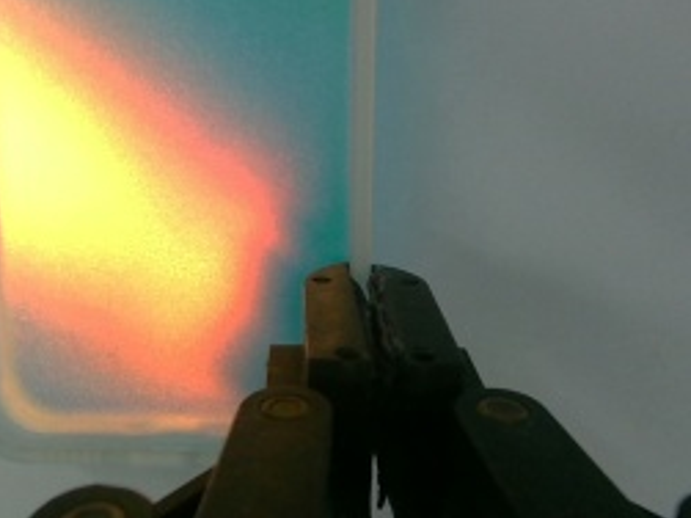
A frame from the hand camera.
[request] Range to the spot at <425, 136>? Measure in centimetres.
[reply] Approximately 12.5 centimetres.
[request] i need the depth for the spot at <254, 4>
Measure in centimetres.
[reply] Approximately 10.4 centimetres.
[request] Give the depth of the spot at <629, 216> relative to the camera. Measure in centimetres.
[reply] Approximately 12.6 centimetres.
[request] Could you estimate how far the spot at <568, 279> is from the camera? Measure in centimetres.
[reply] Approximately 12.8 centimetres.
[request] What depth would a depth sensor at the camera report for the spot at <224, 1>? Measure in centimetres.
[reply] Approximately 10.5 centimetres.
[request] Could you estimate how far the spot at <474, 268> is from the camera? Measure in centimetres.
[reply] Approximately 12.8 centimetres.
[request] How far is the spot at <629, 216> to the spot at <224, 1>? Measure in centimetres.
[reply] Approximately 8.9 centimetres.
